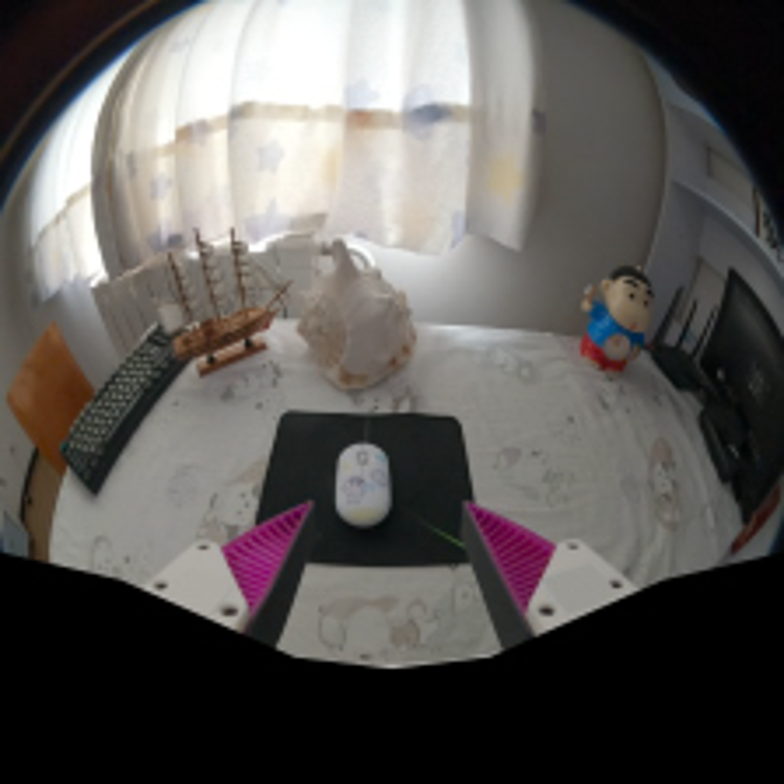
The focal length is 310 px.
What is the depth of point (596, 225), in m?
0.60
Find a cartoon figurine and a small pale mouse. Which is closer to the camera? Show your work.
Cartoon figurine: at (614, 337), depth ≈ 47.5 cm
Small pale mouse: at (362, 484), depth ≈ 30.9 cm
Comparison: 30.9 < 47.5
Closer to the camera: small pale mouse
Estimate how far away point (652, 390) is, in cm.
50.0
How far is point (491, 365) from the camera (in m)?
0.51
